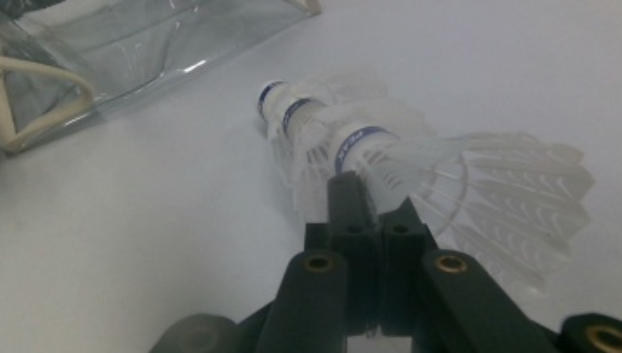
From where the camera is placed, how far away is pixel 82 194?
0.715ft

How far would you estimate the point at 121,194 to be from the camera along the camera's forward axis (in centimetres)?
21.1

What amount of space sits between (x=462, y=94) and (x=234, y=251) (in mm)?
149

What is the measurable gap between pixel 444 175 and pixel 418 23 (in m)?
0.181

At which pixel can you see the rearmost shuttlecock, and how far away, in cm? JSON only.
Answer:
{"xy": [351, 135], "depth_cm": 13.9}

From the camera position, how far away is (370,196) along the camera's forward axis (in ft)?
0.334

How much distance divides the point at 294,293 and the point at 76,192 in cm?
20.4

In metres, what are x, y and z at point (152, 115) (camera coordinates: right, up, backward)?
(-0.105, 0.041, -0.256)

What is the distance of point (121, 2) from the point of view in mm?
404

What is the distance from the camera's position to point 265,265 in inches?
6.41

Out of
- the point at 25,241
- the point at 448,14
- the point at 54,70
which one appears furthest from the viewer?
the point at 448,14

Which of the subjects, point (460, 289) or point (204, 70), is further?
point (204, 70)

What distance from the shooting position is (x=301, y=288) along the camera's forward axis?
65 millimetres

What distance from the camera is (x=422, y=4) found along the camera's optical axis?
283mm

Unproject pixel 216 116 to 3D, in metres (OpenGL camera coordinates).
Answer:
(-0.059, 0.038, -0.241)

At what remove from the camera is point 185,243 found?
0.590 ft

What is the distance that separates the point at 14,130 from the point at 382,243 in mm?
282

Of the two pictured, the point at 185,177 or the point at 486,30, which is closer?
the point at 185,177
